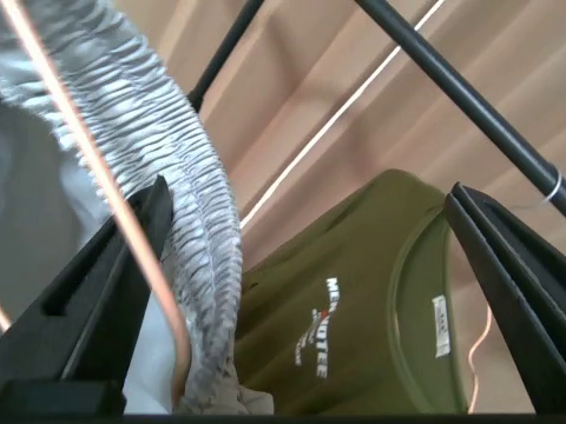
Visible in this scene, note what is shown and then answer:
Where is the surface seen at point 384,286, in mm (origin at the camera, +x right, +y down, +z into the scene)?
(117, 86, 437)

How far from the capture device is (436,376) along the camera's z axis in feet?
1.091

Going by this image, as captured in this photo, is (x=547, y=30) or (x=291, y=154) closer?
(x=547, y=30)

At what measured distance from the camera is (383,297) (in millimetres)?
427

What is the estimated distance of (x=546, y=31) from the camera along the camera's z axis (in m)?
0.470

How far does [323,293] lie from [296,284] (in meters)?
0.093

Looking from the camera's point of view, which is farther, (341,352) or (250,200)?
(250,200)

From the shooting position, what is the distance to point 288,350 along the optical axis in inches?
21.05

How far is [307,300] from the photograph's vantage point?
57.5cm

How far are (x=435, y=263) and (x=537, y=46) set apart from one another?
320 millimetres

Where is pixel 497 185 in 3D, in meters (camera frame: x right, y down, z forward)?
(0.326, -0.040, 0.580)

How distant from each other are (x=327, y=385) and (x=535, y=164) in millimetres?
305

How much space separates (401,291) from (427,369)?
9.6cm

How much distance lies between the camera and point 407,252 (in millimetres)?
440

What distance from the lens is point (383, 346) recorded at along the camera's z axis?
1.250 feet

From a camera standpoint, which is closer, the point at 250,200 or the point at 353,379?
the point at 353,379

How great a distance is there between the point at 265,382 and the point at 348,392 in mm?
166

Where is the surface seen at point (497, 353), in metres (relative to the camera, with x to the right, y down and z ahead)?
(0.399, 0.265, 0.706)

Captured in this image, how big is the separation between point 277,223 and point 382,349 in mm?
511

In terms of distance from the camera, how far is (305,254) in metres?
0.662

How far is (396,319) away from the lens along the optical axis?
0.397 meters
